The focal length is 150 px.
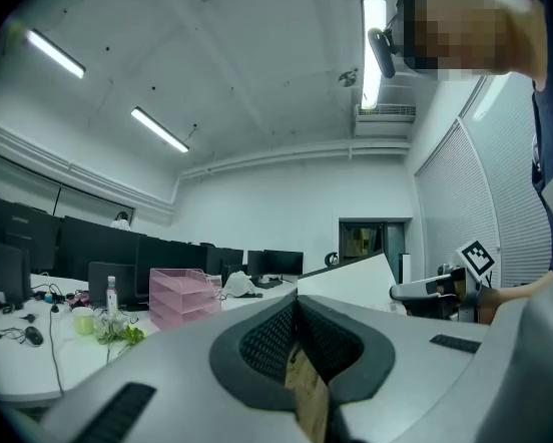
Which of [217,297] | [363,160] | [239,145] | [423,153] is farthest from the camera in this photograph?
[239,145]

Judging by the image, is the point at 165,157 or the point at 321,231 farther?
the point at 165,157

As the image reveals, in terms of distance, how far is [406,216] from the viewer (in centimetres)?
184.0

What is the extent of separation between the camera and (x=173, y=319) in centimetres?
50.4

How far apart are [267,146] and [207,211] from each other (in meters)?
1.99

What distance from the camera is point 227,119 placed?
2.44 m

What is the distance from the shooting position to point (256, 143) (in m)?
3.07

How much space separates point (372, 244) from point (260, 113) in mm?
2960

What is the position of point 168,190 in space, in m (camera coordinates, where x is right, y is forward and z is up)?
(-2.787, 3.483, 0.780)

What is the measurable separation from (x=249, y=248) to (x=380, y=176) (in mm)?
2628

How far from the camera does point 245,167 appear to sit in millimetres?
3285

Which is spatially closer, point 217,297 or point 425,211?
point 217,297

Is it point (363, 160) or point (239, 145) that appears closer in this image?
point (363, 160)

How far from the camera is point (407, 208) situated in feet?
6.10

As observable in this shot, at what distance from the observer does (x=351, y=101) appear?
181.2 cm

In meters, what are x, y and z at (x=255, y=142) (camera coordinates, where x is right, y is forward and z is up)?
(-0.463, 3.043, 1.689)

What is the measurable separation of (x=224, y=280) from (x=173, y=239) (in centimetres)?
295.9

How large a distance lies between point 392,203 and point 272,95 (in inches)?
99.06

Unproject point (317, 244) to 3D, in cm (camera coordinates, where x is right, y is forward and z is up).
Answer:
(63.8, 230.9, -35.9)

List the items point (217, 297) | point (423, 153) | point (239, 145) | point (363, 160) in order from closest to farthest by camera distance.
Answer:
1. point (217, 297)
2. point (423, 153)
3. point (363, 160)
4. point (239, 145)

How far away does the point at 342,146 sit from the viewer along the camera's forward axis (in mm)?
2073

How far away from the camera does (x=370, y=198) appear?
214.1cm

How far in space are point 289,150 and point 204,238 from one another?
2.51 meters
